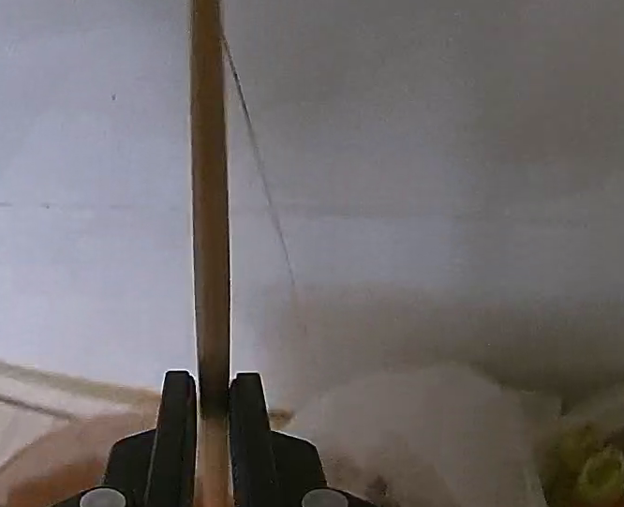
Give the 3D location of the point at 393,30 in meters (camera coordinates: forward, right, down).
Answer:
(0.168, 0.026, -0.068)

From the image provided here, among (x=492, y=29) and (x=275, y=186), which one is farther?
(x=275, y=186)

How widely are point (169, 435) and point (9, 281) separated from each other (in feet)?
0.942

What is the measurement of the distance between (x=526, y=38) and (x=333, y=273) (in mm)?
137

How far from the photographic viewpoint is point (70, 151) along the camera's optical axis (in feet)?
0.758

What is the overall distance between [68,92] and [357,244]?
133 millimetres

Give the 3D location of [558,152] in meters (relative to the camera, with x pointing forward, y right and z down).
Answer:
(0.189, 0.088, -0.034)

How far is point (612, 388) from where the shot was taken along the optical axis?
28.5cm

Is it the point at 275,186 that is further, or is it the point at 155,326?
the point at 155,326

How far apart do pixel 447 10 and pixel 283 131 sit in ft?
0.246

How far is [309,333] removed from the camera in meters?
0.300

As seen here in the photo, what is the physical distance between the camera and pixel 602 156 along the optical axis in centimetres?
18.5

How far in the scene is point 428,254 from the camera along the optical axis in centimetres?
24.0

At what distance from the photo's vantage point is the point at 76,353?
15.02 inches

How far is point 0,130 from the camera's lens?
22.8 centimetres

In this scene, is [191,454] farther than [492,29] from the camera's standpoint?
No

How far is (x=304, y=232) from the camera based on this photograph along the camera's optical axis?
0.803ft

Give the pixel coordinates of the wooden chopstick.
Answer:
(211, 169)
